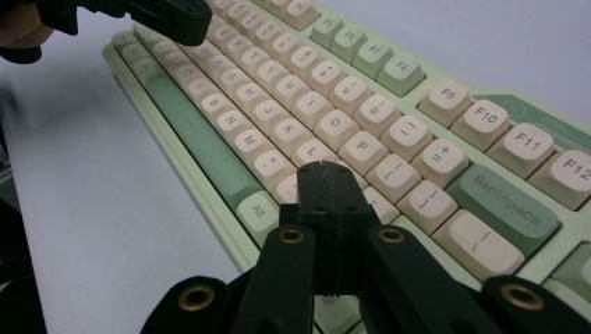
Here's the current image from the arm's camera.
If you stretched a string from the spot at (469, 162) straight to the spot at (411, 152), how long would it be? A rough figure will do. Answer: 24 mm
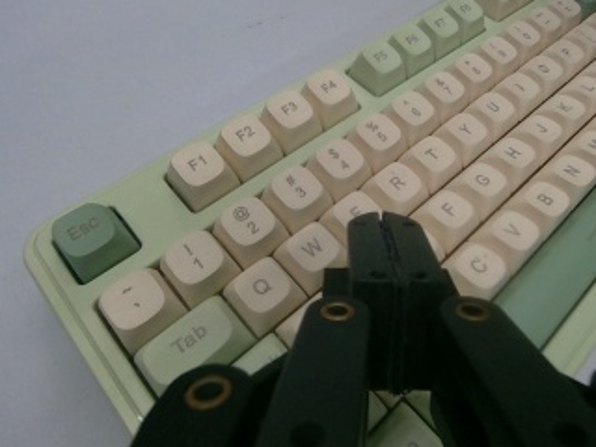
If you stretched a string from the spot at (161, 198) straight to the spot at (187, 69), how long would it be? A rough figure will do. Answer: 114 mm
